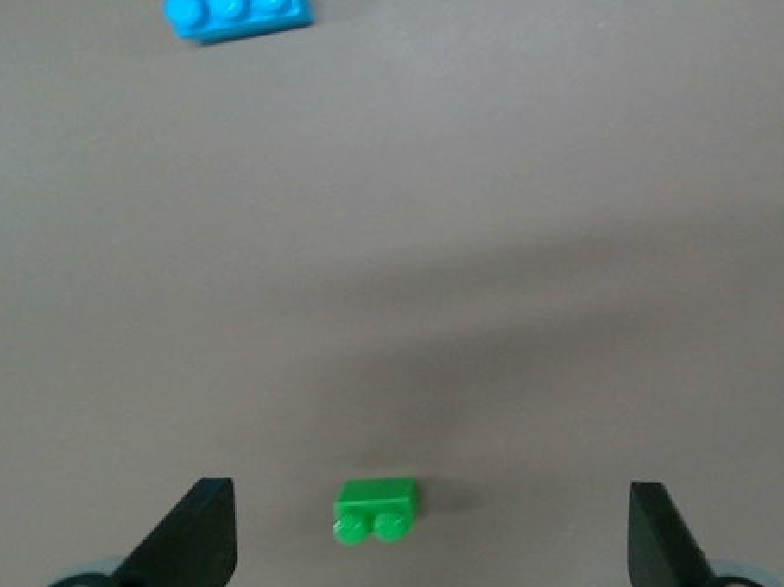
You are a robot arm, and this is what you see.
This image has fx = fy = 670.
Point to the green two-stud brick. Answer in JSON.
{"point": [377, 510]}

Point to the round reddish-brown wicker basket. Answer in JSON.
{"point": null}

